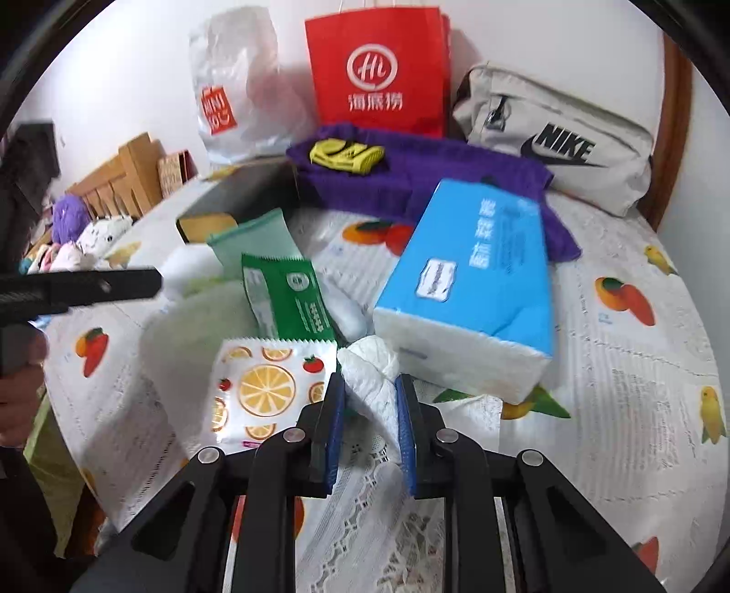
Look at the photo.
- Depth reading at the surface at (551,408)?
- Approximately 5.4 inches
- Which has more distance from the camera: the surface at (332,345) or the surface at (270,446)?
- The surface at (332,345)
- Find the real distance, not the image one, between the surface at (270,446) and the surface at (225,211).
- Approximately 7.7 inches
